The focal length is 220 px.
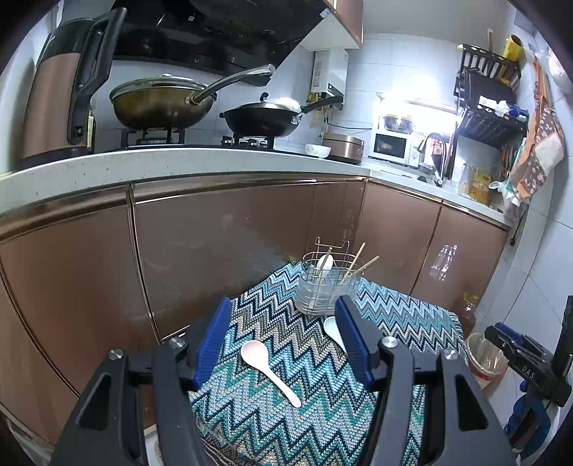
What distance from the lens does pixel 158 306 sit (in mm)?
366

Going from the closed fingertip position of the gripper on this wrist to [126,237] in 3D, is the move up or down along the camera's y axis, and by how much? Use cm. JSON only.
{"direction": "up", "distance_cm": 4.1}

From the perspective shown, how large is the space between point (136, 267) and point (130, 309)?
0.277ft

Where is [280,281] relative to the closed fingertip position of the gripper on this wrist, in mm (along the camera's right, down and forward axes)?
(-7, 79, 482)

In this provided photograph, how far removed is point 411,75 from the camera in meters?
1.176

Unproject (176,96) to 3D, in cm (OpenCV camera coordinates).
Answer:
(-25.5, -34.6, 39.7)

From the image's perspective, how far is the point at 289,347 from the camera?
398mm

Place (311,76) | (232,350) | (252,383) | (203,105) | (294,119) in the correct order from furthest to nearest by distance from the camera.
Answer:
(311,76), (294,119), (203,105), (232,350), (252,383)

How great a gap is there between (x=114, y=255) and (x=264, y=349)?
0.305 metres

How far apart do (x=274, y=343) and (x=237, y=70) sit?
1.110 meters

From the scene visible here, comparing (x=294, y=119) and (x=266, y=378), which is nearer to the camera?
(x=266, y=378)

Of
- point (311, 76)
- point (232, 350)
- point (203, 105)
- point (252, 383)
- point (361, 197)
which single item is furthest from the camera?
point (311, 76)

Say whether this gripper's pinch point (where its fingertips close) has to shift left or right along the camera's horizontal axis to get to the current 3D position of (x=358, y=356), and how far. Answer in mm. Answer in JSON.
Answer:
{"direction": "right", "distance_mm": 31}

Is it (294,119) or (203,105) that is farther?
(294,119)

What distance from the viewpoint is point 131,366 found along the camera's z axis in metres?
0.062

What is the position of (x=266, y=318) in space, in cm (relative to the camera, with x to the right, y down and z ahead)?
(-3.8, 17.1, 46.7)

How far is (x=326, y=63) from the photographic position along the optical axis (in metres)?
1.179

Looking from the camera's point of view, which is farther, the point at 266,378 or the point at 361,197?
the point at 361,197

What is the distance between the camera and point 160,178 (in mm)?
299

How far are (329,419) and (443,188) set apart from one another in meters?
1.651

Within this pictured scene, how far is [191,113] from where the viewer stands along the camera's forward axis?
47.3cm

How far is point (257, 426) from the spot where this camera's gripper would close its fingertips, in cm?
26.0

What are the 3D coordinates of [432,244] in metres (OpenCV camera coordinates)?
(0.815, 0.015, 1.003)

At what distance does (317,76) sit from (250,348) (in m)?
1.667

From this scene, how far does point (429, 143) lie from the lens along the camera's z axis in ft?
4.035

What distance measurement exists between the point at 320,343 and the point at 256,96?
3.964ft

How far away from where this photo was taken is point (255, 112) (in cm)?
67.8
